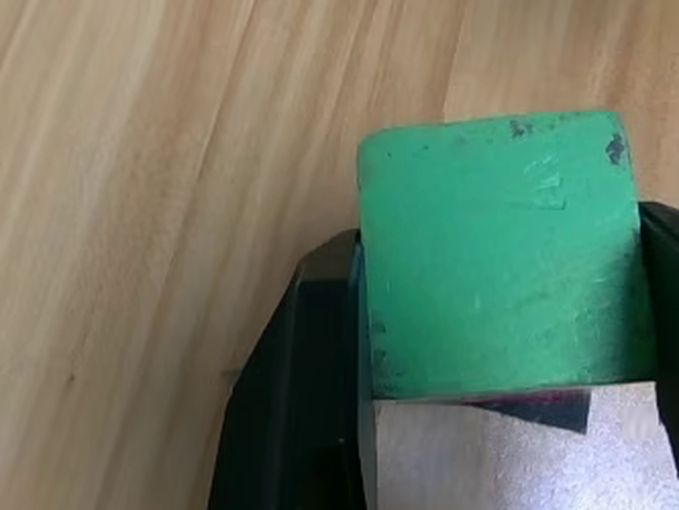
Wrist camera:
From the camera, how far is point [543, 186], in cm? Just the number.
12.2
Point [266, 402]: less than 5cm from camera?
No
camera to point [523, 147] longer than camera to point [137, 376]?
No
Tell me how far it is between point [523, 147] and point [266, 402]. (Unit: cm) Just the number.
5.9
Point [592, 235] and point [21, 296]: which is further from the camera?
point [21, 296]
